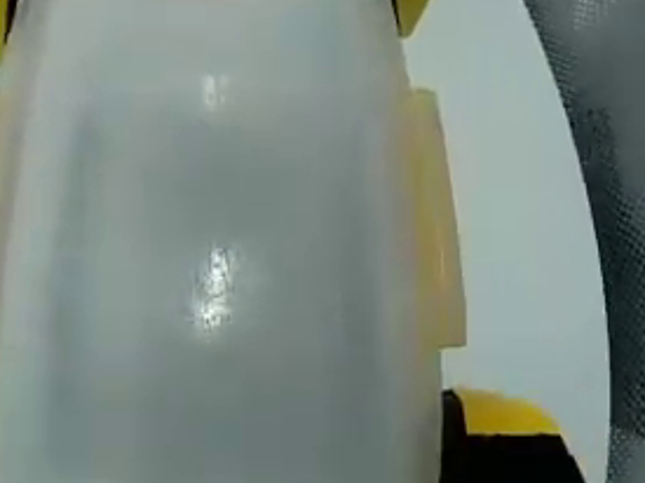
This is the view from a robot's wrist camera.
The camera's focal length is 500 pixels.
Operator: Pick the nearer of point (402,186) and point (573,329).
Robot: Point (402,186).
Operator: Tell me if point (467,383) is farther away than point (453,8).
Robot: No.
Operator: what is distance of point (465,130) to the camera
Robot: Approx. 205 mm.
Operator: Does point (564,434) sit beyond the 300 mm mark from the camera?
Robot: No.
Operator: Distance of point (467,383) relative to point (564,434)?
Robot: Approx. 57 mm.
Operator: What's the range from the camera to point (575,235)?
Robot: Approx. 203 mm.
